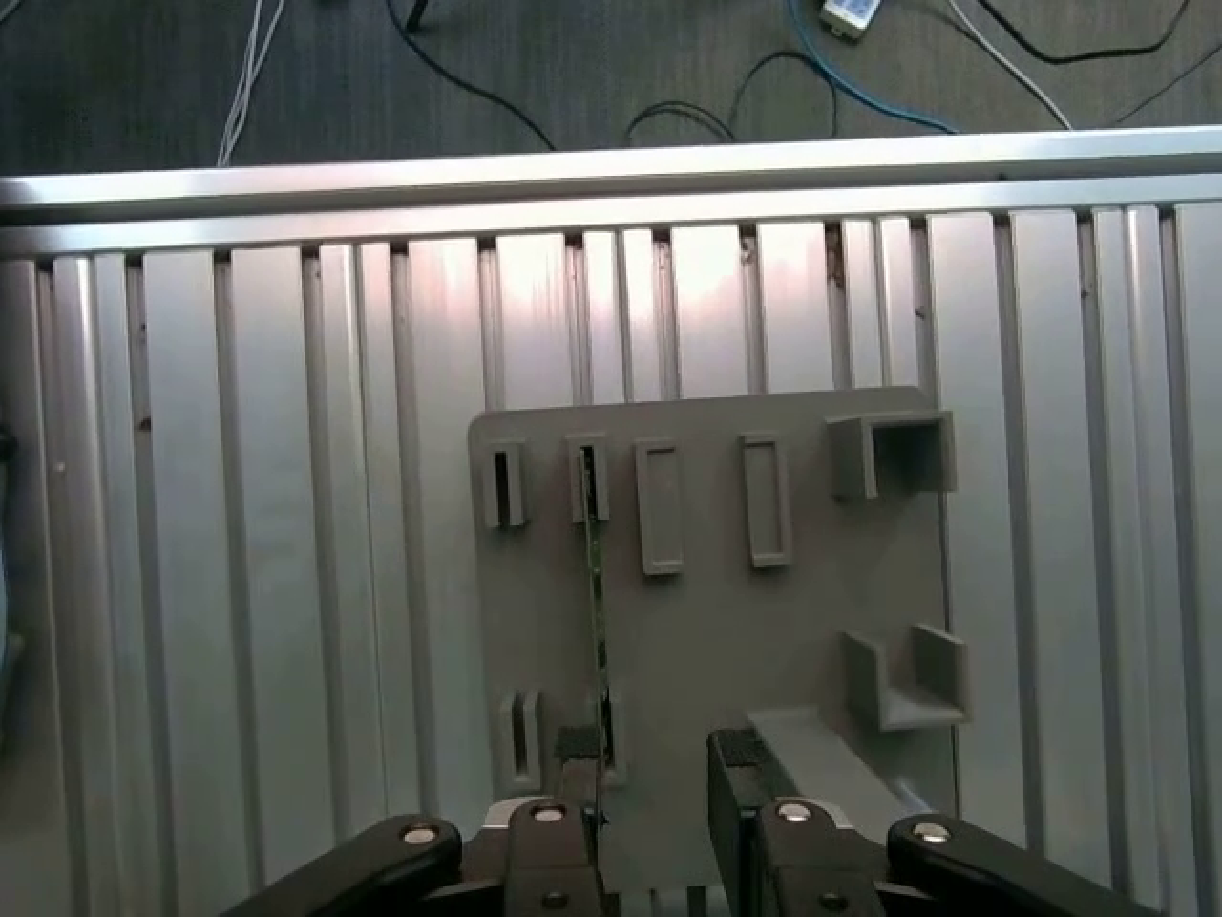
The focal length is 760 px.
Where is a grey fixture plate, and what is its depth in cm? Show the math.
Position in the image: (736, 591)
Edge pixels: (485, 656), (944, 627)
Span in the image = √((944 − 485)² + (656 − 627)²) = 460 px
True span ≈ 20.7 cm
Distance from the camera = focal length × true span ÷ span in the image = 760 × 20.7 ÷ 460 = 34.2 cm
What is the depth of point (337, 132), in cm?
117.3
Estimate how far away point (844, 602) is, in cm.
33.9
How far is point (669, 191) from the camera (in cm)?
34.9
